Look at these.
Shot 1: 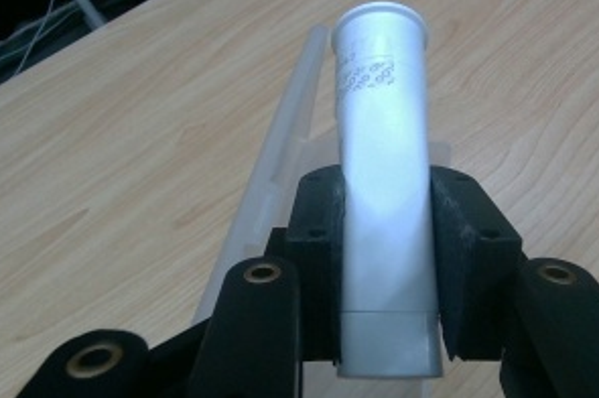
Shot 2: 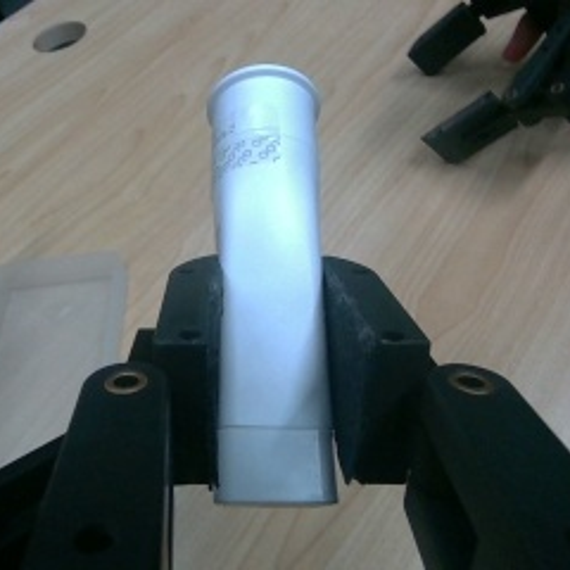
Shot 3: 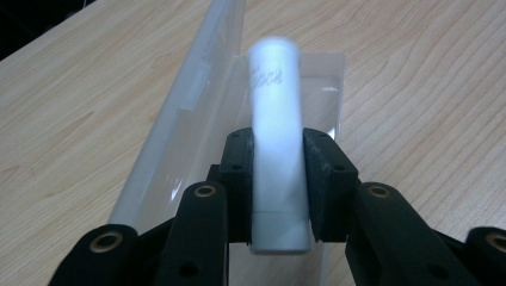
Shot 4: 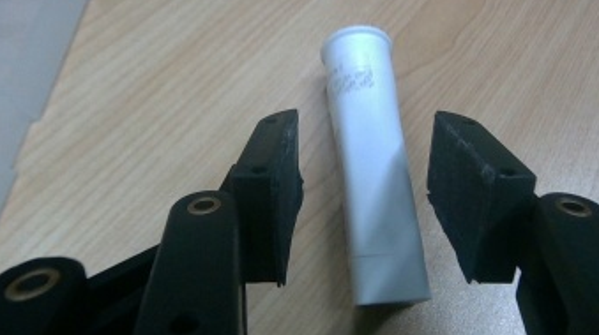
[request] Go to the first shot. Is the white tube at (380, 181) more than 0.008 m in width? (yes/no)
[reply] Yes.
